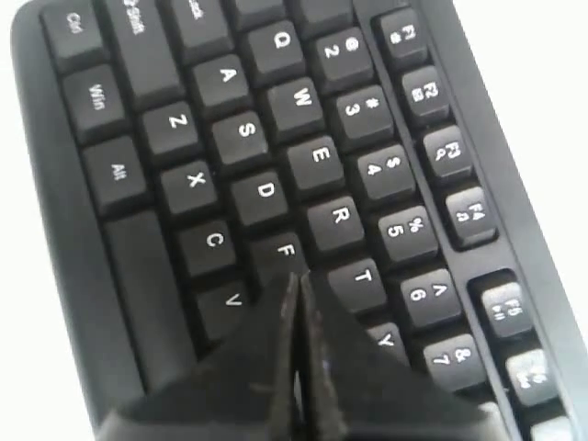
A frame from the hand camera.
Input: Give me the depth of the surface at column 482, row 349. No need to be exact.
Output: That's 13 centimeters.
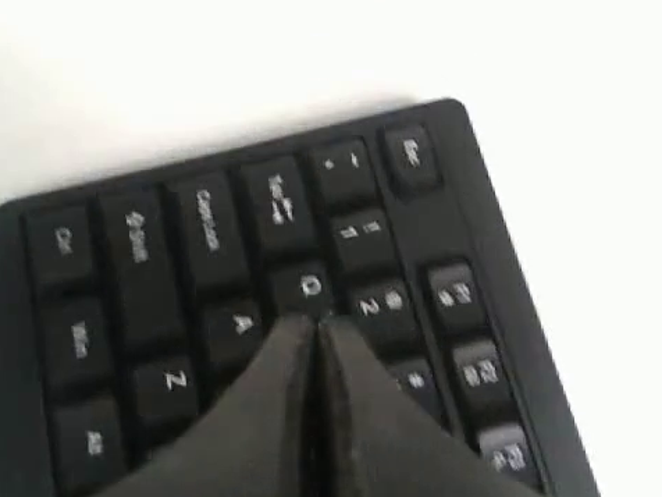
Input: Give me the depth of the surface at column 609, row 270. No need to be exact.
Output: That's 20 centimeters.
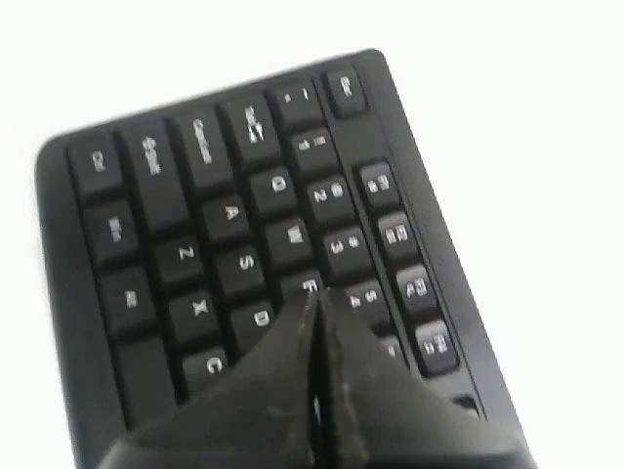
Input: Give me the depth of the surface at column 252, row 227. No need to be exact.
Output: That's 17 centimeters.
